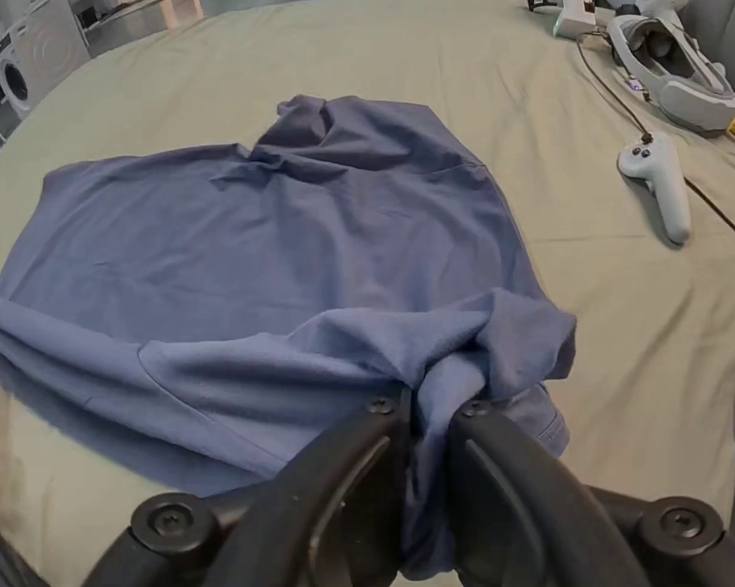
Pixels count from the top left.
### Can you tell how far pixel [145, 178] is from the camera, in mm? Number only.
357

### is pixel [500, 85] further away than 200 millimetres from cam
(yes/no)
yes

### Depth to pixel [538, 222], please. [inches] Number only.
10.4

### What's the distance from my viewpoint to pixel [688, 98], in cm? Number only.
26.1

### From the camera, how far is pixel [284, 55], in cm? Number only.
47.1

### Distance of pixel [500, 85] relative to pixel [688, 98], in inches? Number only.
10.7

